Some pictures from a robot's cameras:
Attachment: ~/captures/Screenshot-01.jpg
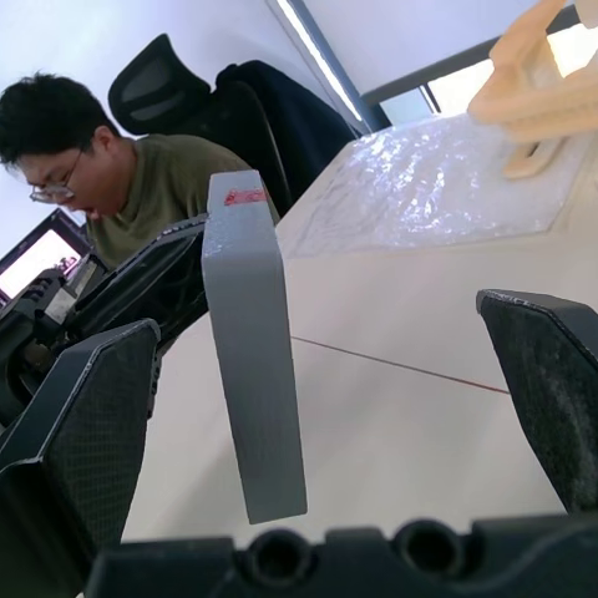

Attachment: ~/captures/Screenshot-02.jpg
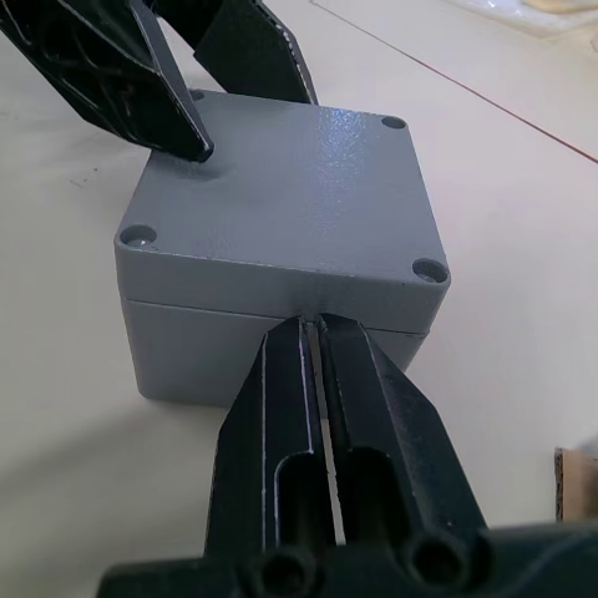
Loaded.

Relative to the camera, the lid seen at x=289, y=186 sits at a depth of 11cm.
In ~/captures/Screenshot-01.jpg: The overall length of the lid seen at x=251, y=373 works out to 9cm.
